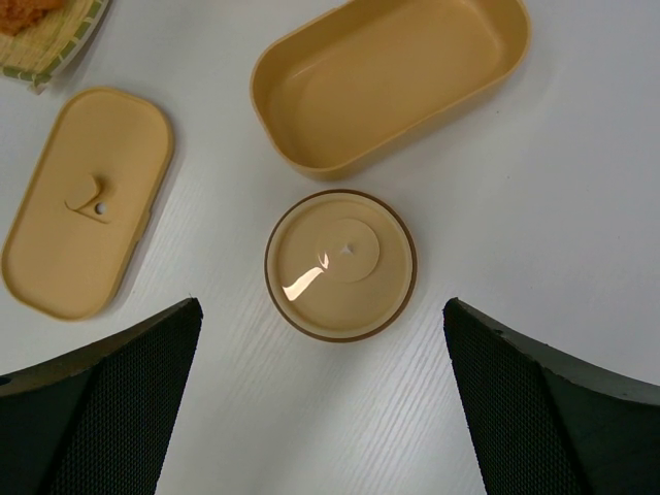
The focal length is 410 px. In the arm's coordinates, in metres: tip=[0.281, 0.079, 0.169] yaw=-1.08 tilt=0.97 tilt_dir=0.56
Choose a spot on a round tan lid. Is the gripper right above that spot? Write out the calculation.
Round tan lid: pixel (340, 252)
Spot straight below the gripper: (341, 298)
Gap right in the picture ~ 0.000 m
Gap up in the picture ~ 0.033 m
Picture right, in the arm's axes = (cos(yaw), sin(yaw)) = (cos(-1.08), sin(-1.08)) = (0.471, -0.882)
Picture up, in the arm's axes = (-sin(yaw), cos(yaw)) = (0.882, 0.471)
Move = gap right * picture right + gap up * picture up = 0.000 * (0.471, -0.882) + 0.033 * (0.882, 0.471) = (0.029, 0.016) m
New position = tip + move = (0.281, 0.079) + (0.029, 0.016) = (0.310, 0.095) m
Length of the move = sqrt(0.029**2 + 0.016**2) = 0.033 m
Lined up (within 0.02 m)? 0.033 >= 0.02, so no
